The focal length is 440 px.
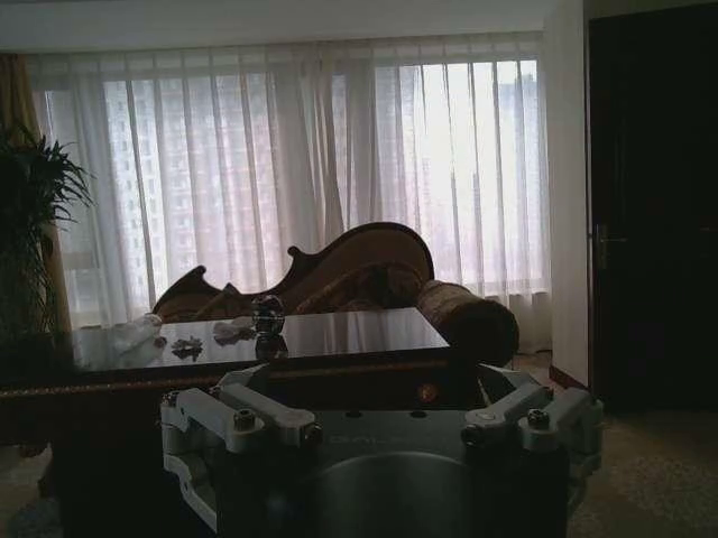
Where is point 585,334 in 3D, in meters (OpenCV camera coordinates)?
(1.268, 0.346, 2.396)

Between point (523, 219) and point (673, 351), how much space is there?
4.325ft

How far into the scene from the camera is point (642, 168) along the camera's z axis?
6.973ft

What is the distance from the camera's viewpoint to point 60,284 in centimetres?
300.1

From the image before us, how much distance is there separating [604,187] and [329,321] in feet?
5.620

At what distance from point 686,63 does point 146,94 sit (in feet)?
10.305

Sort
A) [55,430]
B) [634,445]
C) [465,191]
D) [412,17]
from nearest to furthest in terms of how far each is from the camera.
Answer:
[55,430] < [634,445] < [412,17] < [465,191]

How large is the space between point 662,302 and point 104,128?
11.700ft

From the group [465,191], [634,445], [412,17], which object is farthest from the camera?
[465,191]

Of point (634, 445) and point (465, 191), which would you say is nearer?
point (634, 445)

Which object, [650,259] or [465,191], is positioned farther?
[465,191]

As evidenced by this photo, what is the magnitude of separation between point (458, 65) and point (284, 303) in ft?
6.781

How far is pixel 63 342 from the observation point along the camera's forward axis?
1169 mm

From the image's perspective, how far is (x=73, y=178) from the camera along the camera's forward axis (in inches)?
102.35

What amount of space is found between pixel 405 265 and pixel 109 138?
2260 mm

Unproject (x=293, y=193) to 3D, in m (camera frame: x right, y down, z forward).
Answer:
(-0.432, -0.557, 3.106)

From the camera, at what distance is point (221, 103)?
9.907ft

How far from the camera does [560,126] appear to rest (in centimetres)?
247.1

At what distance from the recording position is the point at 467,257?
319.5 centimetres

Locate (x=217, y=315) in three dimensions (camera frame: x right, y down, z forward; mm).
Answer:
(-696, 222, 2218)

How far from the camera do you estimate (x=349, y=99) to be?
3.073m

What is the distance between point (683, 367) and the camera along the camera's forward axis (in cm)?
220.8

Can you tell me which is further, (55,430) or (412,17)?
(412,17)
